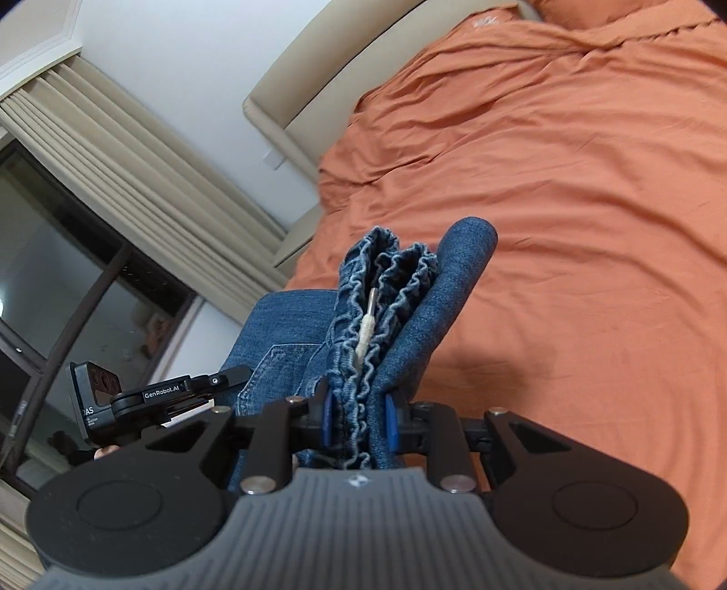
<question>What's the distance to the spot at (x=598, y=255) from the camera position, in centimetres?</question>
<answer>29.7</answer>
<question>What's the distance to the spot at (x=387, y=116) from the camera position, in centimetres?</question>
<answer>86.5</answer>
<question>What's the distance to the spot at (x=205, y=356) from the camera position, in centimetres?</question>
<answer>147.3</answer>
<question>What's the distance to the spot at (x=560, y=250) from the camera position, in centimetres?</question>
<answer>34.2</answer>
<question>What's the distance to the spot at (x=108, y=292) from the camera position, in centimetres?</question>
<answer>148.1</answer>
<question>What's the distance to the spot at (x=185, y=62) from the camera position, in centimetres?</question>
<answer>115.2</answer>
